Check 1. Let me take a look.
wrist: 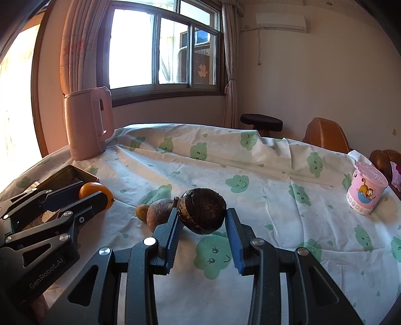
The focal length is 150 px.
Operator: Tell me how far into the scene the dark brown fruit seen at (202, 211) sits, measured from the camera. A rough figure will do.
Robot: 103 millimeters.
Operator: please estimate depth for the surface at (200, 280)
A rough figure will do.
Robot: 131 millimeters.
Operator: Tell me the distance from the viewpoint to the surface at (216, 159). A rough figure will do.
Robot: 351 millimeters.
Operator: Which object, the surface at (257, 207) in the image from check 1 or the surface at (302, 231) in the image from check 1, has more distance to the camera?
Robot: The surface at (257, 207) in the image from check 1.
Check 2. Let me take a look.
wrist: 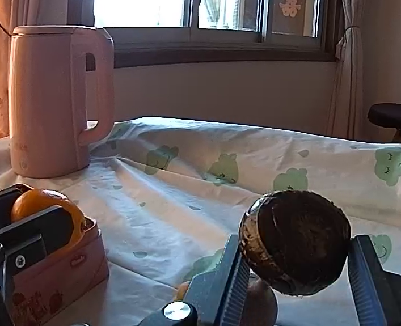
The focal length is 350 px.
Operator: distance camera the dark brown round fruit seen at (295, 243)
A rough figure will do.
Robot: 99 millimeters.
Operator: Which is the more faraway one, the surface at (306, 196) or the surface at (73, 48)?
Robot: The surface at (73, 48).
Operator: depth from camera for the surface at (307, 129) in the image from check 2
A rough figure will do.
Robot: 2157 millimeters.
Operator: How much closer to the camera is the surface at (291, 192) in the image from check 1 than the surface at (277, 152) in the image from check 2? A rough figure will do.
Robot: 178 millimeters.
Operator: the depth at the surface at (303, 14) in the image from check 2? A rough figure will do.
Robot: 2093 millimeters.
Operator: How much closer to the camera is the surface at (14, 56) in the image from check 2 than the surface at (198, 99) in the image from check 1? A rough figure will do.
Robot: 1288 millimeters.
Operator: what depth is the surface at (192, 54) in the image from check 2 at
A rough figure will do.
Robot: 1486 millimeters.
